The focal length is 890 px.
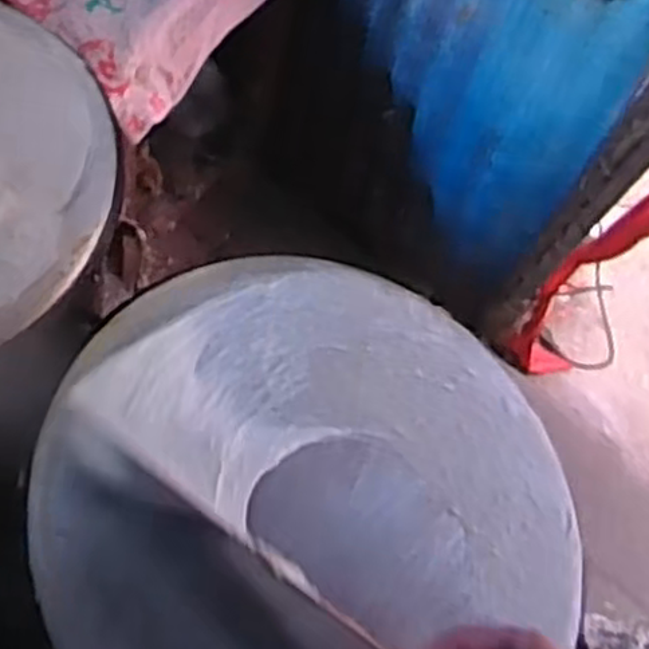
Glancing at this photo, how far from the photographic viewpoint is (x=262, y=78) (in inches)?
60.69

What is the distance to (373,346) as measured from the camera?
72.1 centimetres

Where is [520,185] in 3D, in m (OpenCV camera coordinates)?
(0.277, -0.204, 1.331)

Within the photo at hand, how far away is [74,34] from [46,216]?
0.345 m

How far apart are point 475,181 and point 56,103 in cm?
81.6

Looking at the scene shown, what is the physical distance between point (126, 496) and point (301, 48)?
40.73 inches

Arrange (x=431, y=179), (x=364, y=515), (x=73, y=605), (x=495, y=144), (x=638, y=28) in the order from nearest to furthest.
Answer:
1. (x=73, y=605)
2. (x=364, y=515)
3. (x=638, y=28)
4. (x=495, y=144)
5. (x=431, y=179)

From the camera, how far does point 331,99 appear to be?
1.499 metres

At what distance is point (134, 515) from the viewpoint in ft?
2.004

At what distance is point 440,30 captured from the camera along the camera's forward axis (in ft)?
3.889

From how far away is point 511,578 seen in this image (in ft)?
2.186

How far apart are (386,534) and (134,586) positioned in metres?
0.176

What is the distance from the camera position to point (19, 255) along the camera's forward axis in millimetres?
638

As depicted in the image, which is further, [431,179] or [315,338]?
[431,179]

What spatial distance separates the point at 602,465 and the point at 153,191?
0.897m

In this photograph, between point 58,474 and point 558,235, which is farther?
point 558,235

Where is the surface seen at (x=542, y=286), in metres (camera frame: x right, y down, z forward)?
(0.334, -0.069, 1.492)

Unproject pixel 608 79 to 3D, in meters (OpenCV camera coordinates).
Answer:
(0.332, -0.294, 1.097)

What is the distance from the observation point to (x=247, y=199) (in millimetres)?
1676

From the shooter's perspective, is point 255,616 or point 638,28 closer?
point 255,616

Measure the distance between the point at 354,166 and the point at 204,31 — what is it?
573 millimetres

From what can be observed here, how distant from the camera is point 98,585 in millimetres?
595

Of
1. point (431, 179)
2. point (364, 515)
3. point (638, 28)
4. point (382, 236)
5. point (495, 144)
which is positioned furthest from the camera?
point (382, 236)
